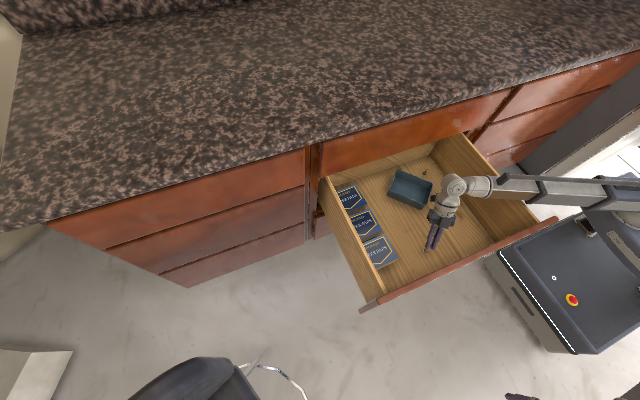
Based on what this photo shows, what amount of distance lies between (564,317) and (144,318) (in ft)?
6.03

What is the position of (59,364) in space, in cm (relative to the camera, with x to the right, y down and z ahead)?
(-108.1, 68.2, 107.6)

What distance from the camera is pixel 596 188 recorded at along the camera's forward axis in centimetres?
81.1

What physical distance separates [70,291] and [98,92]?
1.14m

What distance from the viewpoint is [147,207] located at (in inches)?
23.97

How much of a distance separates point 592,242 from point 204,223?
67.10 inches

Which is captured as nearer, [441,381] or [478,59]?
[478,59]

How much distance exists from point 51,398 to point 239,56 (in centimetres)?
152.9

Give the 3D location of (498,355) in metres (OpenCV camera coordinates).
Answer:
(0.836, 0.728, 1.215)

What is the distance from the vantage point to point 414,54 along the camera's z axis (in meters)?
0.80

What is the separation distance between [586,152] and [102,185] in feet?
6.74

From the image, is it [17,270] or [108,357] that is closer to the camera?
[108,357]

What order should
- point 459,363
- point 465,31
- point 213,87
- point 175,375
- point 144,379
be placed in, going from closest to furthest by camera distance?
point 175,375 < point 213,87 < point 465,31 < point 144,379 < point 459,363

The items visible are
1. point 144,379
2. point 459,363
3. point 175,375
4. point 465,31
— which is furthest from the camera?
point 459,363

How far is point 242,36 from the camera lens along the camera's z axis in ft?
2.60

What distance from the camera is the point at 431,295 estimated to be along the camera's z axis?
1329mm

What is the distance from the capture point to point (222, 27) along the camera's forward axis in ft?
2.66

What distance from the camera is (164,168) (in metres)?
0.55

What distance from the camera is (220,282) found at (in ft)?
4.29

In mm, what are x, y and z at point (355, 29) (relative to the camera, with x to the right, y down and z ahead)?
(116, -555, 844)

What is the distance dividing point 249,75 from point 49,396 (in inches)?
58.51

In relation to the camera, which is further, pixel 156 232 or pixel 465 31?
pixel 465 31

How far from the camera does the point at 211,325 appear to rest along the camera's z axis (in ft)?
3.98
